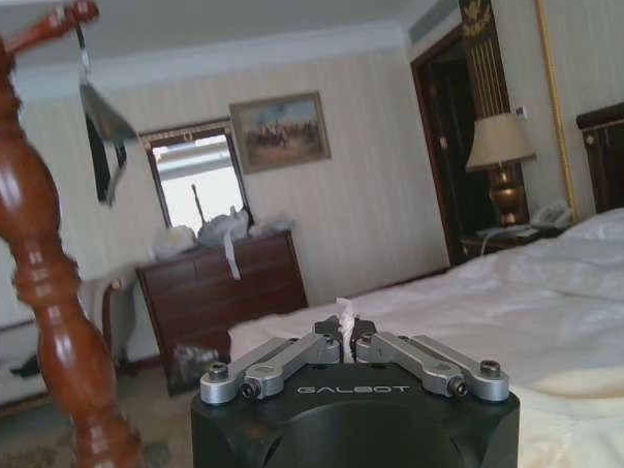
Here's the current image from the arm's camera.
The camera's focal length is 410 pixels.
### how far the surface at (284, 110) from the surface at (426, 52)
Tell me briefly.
Estimated: 1.35 m.

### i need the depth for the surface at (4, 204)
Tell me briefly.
Estimated at 0.48 m.

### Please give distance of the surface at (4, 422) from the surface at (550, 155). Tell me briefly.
Around 4.19 m.

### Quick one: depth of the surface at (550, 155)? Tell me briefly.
About 2.57 m from the camera.

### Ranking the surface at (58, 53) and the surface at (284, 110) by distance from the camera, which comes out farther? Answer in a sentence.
The more distant is the surface at (284, 110).

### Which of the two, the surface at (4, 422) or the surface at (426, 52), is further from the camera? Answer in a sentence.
The surface at (426, 52), it's more distant.

